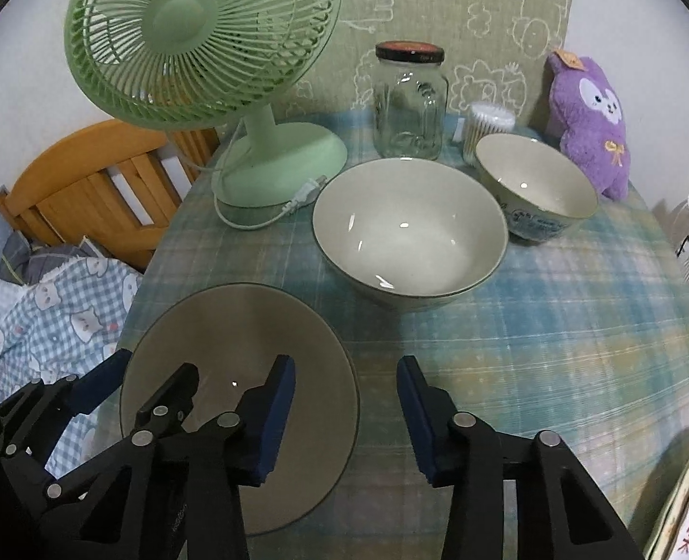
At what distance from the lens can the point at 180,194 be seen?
1.732ft

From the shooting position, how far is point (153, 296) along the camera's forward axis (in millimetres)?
244

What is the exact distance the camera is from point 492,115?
258mm

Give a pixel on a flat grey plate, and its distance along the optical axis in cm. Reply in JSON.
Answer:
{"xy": [232, 344], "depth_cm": 16.0}

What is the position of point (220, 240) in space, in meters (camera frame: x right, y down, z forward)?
(-0.125, -0.040, 0.276)

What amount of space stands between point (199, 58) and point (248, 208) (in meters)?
0.179

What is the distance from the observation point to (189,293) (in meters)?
0.243

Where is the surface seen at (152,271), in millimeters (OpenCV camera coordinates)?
(-202, -10, 263)

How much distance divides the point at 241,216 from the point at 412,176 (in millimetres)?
181

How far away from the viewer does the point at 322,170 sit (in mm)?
308

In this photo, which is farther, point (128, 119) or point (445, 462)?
point (128, 119)

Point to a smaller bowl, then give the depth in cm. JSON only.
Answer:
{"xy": [536, 186], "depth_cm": 24.6}

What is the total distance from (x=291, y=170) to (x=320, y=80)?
0.182 meters

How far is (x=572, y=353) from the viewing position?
179mm

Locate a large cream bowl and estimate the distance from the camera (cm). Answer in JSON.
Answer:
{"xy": [410, 234], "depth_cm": 22.4}

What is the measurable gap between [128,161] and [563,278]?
0.692 m

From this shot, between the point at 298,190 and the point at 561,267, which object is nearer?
the point at 561,267

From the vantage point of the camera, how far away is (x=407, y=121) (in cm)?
27.2

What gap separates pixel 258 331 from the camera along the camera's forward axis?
0.157 metres

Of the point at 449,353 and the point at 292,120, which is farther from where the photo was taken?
the point at 292,120
